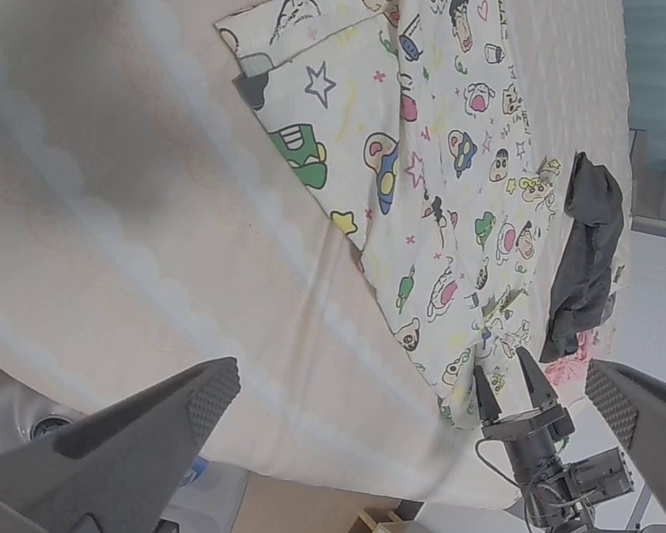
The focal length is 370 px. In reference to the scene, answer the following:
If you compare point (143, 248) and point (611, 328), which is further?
point (611, 328)

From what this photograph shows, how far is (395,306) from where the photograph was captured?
12.84 inches

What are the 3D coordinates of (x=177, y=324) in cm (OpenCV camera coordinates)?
(-9.0, 3.5, 21.5)

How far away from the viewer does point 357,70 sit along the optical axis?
0.214m

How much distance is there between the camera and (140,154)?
172 mm

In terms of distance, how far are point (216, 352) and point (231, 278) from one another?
0.049m

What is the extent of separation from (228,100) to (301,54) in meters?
0.048

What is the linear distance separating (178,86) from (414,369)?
34.9 centimetres

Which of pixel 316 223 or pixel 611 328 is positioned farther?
pixel 611 328

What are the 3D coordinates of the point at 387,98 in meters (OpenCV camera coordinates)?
(0.034, -0.112, 0.230)

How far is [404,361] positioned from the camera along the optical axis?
15.11 inches

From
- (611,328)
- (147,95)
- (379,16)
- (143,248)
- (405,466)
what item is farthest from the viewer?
(611,328)

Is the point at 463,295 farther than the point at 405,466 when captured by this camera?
No

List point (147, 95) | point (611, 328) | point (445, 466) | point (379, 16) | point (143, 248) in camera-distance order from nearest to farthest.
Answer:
point (147, 95)
point (143, 248)
point (379, 16)
point (445, 466)
point (611, 328)

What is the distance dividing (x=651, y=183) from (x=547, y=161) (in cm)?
166.7

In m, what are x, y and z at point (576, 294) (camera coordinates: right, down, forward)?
(0.529, 0.084, 0.717)

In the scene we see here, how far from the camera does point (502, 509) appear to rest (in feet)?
3.996

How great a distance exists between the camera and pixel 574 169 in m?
0.633

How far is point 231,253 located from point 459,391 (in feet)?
1.185

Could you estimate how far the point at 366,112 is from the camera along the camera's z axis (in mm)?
229

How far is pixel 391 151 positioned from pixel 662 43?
1.617 meters

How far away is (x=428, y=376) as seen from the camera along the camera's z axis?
1.369 feet

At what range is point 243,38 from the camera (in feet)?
0.549
